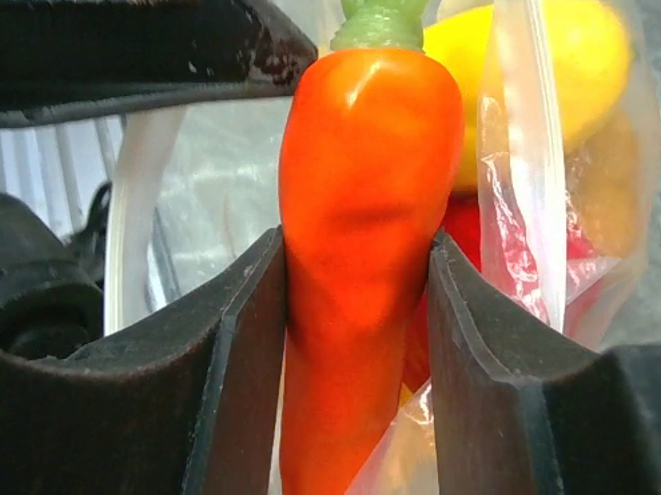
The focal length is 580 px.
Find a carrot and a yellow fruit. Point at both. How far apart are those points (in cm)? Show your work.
Carrot: at (373, 131), depth: about 12.1 cm
Yellow fruit: at (589, 40), depth: about 17.6 cm
Difference in the image plane: about 7.2 cm
Depth difference = 17.6 - 12.1 = 5.5 cm
Total distance = sqrt(difference in the image plane^2 + depth difference^2) = sqrt(7.2^2 + 5.5^2) = 9.1 cm
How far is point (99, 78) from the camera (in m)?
0.12
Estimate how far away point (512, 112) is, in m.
0.15
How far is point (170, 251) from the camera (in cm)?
36.5
